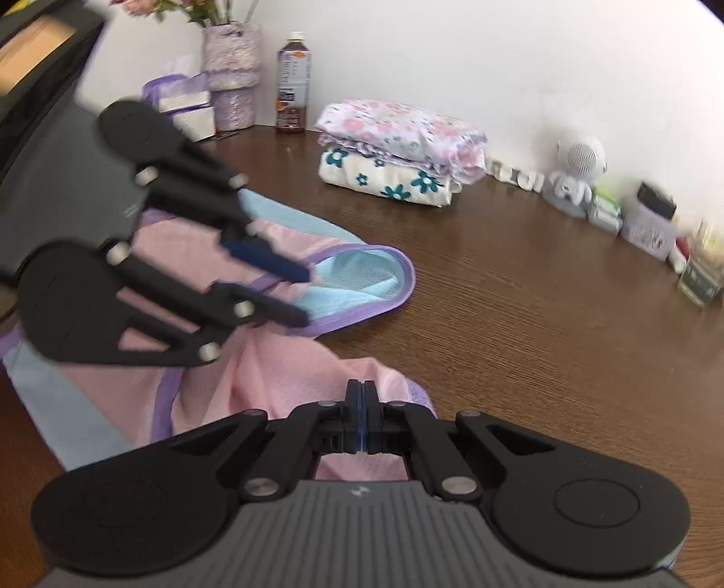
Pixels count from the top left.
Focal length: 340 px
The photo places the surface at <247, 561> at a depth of 3.5cm.
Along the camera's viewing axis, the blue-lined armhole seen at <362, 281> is 24.9cm out.
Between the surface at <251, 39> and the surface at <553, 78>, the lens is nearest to the surface at <553, 78>.
